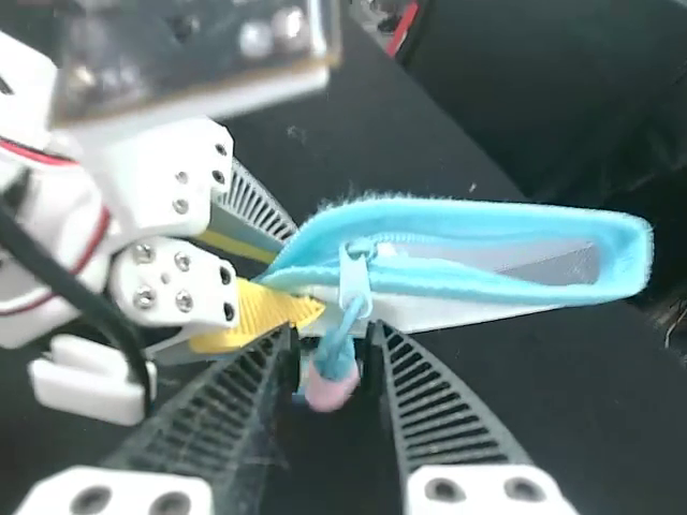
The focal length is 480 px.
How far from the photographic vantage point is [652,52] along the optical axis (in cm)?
58.0

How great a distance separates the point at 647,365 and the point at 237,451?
0.406 metres

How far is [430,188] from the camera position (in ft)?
1.402

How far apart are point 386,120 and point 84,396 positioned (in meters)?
0.395

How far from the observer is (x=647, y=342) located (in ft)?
1.344

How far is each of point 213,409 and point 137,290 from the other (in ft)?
0.104

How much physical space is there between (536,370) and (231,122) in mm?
307

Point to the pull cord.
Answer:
[341, 341]

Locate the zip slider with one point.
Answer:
(355, 259)

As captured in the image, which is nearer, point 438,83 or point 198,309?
point 198,309

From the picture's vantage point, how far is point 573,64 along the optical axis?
644mm

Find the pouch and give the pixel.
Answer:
(483, 251)

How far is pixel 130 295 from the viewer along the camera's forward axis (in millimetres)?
107

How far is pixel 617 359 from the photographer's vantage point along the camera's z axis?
38.9 centimetres

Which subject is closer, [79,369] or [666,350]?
[79,369]

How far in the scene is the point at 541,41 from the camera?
65.3 centimetres

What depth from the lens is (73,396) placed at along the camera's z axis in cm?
11.0

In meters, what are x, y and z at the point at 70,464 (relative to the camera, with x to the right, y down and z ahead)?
(-0.141, 0.102, 0.241)

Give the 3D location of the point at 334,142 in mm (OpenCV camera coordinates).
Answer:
(-17, -101, 421)

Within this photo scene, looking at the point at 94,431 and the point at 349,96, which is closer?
the point at 94,431
